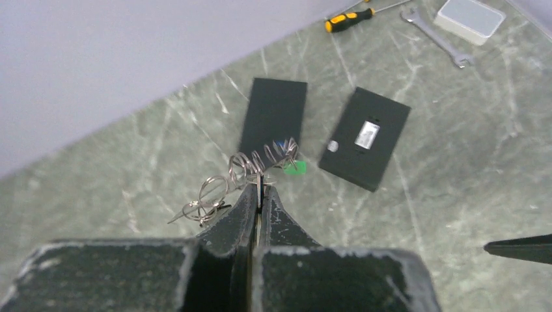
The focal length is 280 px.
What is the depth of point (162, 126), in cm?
52.5
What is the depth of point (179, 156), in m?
0.501
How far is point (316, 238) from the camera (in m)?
0.437
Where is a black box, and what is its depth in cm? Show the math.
Position in the image: (357, 153)
Opposite edges: (337, 125), (392, 150)
Span in pixels = sqrt((392 - 337)^2 + (150 - 125)^2) = 60 px
Physical span: about 9.7 cm
Distance from the camera = focal length * physical span / span in pixels = 280 * 9.7 / 60 = 45.3 cm
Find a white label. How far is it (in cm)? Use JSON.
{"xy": [368, 131], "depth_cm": 46.3}
